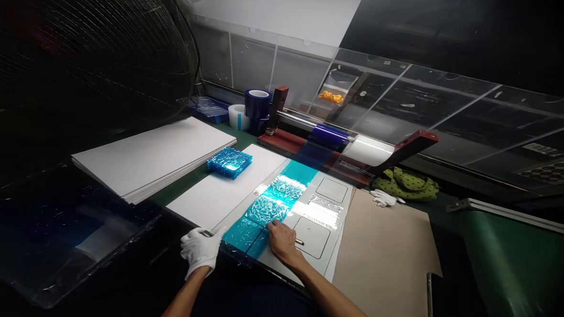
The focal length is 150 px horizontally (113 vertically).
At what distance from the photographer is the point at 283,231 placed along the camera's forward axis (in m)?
0.380

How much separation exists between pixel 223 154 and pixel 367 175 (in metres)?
0.635

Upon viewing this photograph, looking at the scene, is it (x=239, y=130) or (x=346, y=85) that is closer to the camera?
(x=346, y=85)

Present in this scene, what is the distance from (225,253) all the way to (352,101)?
31.31 inches

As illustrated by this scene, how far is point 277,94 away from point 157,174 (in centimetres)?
75.3

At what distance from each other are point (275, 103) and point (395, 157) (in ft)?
1.688

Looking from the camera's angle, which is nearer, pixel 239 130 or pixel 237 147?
pixel 237 147

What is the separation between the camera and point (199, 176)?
0.576m

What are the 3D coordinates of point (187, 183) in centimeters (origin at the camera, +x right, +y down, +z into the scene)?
(-37.0, 12.7, 55.0)

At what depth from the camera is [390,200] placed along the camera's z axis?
2.095ft

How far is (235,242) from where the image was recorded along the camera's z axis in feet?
1.357

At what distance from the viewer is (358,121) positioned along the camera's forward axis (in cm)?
65.5

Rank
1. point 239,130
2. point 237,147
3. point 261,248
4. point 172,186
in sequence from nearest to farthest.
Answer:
point 261,248 < point 172,186 < point 237,147 < point 239,130

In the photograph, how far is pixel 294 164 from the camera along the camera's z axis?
0.689m

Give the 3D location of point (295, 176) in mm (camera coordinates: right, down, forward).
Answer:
(56, 107, 656)

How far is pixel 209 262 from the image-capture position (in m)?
0.319

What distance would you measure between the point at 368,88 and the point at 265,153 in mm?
507

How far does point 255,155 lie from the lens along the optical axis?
692mm

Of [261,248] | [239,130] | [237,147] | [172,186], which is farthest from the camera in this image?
[239,130]

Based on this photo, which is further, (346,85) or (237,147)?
(237,147)

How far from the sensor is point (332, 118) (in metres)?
0.704

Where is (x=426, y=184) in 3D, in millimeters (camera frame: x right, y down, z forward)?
(641, 157, 699)

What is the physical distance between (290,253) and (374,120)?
67.3cm
